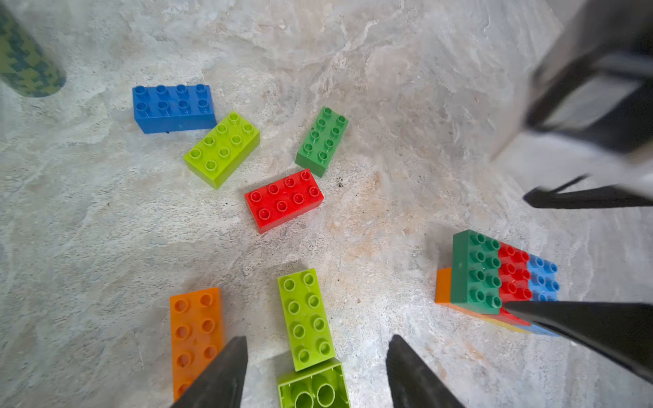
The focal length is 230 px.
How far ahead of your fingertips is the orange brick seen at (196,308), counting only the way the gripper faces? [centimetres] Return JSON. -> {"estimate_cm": 5.1}
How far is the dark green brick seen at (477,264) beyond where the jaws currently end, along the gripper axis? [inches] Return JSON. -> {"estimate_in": 3.8}
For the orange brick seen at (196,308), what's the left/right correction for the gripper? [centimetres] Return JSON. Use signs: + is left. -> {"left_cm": 8.4}
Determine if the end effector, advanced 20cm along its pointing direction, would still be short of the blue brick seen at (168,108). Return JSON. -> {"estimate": false}
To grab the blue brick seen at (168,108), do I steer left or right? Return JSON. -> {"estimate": "left"}
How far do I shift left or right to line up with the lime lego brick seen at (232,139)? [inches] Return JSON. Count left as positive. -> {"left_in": 2.9}
